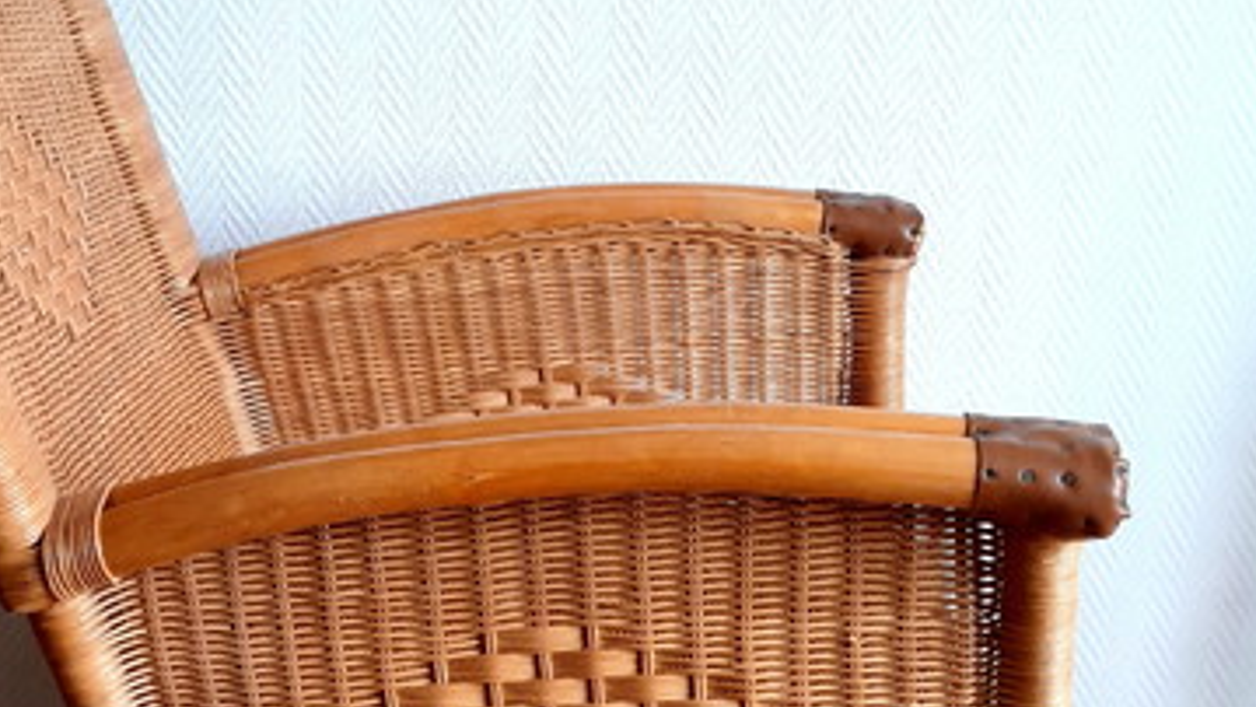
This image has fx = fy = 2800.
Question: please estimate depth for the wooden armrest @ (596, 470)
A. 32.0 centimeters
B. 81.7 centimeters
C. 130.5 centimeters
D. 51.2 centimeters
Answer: C.

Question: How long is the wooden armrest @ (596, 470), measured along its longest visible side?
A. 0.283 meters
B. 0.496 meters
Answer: B.

